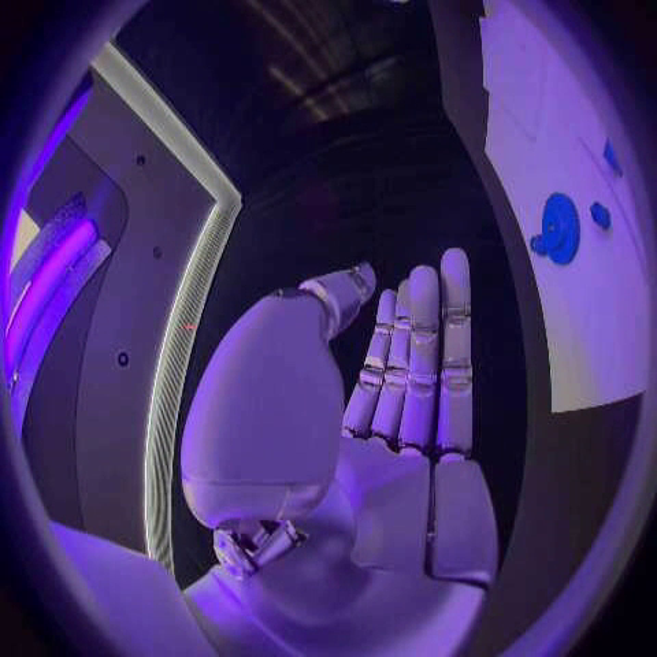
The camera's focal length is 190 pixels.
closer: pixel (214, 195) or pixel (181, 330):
pixel (181, 330)
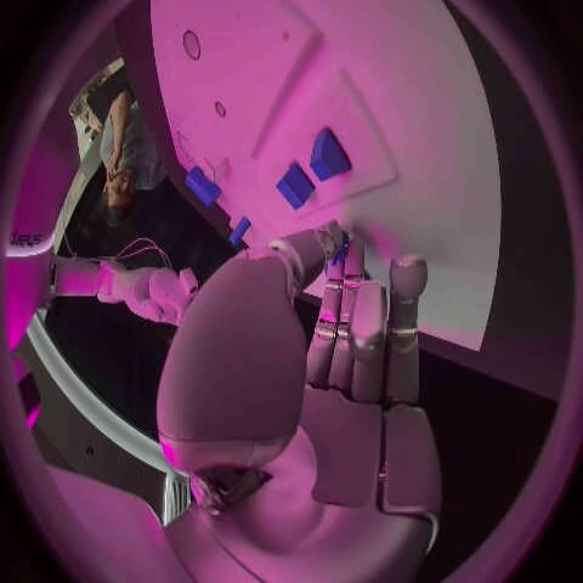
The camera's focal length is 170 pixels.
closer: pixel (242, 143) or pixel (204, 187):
pixel (242, 143)
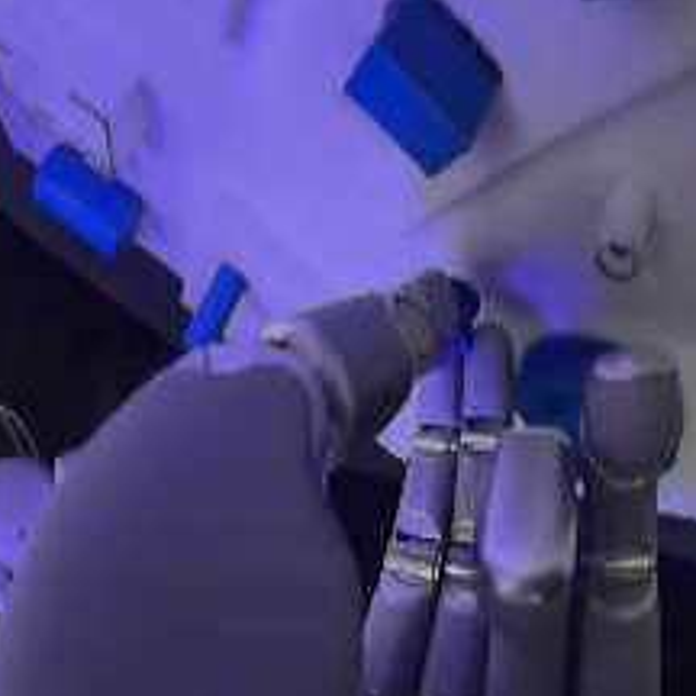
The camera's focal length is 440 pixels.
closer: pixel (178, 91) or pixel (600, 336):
pixel (600, 336)
